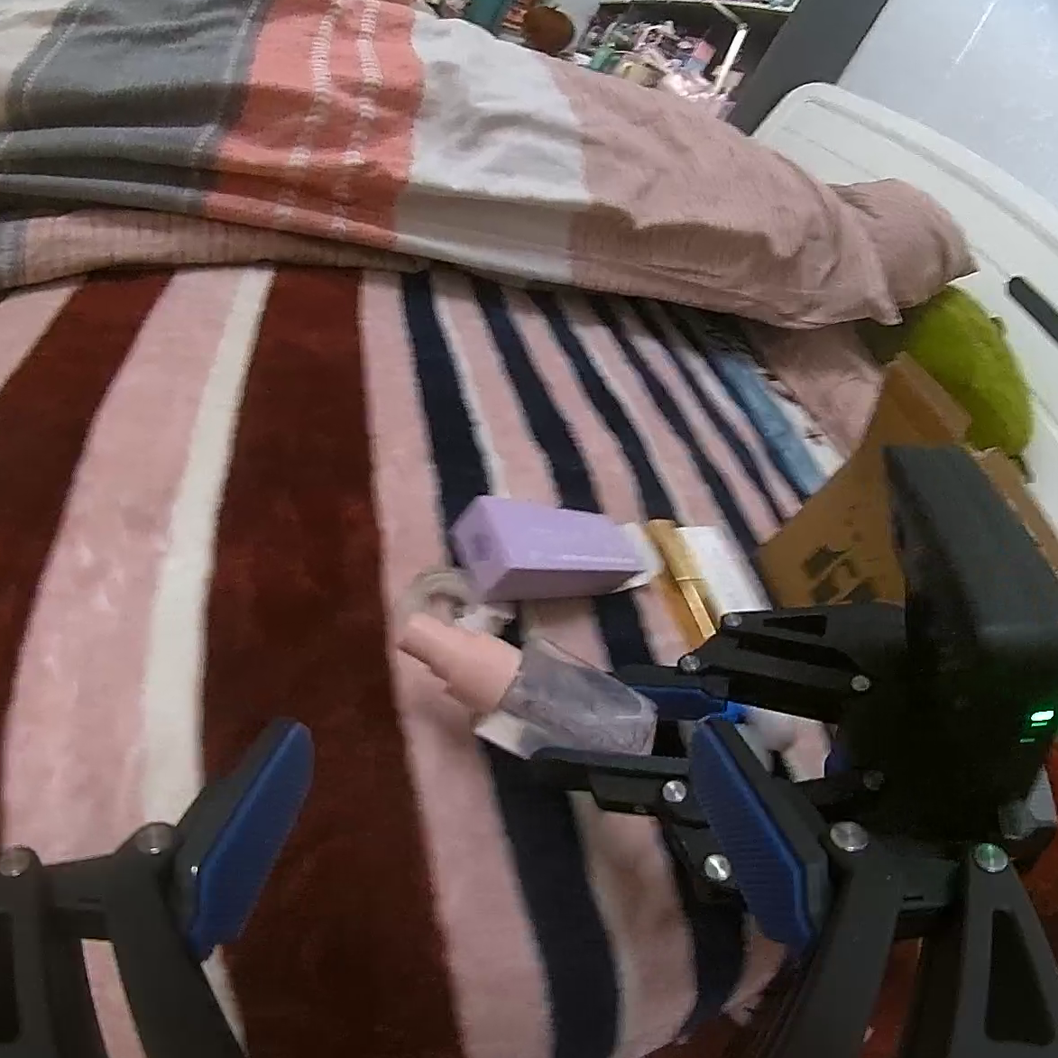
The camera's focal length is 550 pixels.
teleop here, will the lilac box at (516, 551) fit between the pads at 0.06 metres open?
yes
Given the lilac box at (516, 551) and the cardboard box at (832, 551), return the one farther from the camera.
the cardboard box
